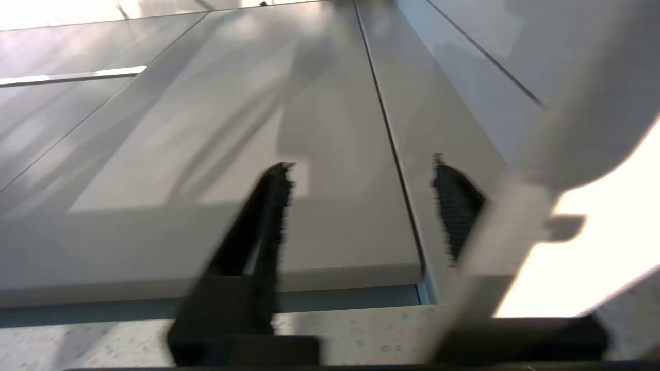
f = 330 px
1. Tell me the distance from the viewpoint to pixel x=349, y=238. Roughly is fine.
roughly 19 cm
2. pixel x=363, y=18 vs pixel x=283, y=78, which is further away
pixel x=363, y=18
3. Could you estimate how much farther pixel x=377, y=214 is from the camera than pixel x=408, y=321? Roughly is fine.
roughly 8 cm
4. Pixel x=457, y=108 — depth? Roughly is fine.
roughly 28 cm
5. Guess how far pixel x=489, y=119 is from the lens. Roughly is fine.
roughly 24 cm
